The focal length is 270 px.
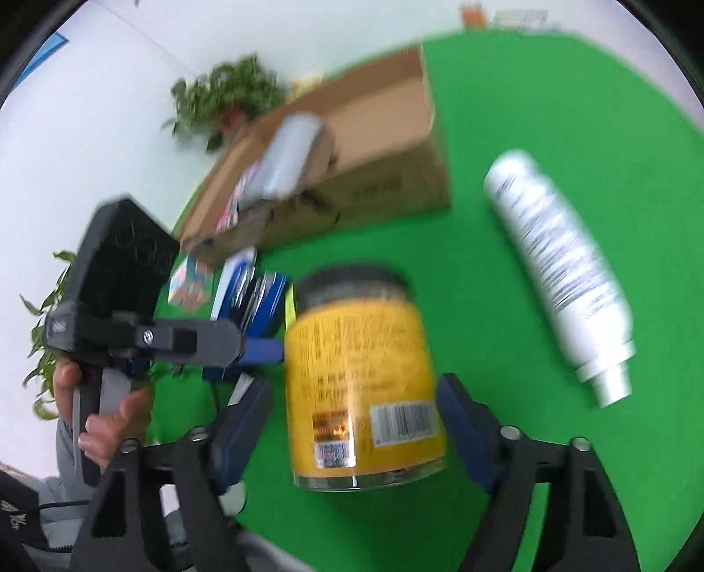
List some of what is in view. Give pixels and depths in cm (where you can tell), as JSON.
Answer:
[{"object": "open cardboard box", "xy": [387, 194], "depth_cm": 24.7}, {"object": "potted plant", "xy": [229, 97], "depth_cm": 72.4}, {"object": "green desk", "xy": [550, 132], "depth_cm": 21.5}, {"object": "white bottle", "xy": [563, 282], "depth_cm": 13.9}, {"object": "yellow-labelled jar", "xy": [363, 379]}, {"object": "silver cylinder", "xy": [286, 159], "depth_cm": 30.3}]

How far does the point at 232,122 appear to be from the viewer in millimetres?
846

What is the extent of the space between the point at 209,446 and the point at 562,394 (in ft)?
0.662

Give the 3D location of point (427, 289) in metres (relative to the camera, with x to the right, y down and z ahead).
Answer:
(0.064, -0.011, 0.225)

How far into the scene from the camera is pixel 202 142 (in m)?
0.891

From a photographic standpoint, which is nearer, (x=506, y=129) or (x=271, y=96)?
(x=506, y=129)

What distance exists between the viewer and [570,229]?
137mm

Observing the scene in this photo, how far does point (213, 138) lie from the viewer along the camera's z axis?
3.055ft

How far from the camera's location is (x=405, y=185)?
0.233 m

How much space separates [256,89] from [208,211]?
30.77 inches

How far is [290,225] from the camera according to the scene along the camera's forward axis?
1.030 ft

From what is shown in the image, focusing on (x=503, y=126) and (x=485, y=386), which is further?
(x=503, y=126)

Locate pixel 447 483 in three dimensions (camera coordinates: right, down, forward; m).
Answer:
(0.071, 0.136, 0.162)

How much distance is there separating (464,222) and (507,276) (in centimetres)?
7.0

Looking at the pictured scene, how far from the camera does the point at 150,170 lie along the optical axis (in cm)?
72.1

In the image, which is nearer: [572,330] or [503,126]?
[572,330]

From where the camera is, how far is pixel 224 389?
32.7cm

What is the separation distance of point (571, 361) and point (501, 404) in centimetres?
5.9
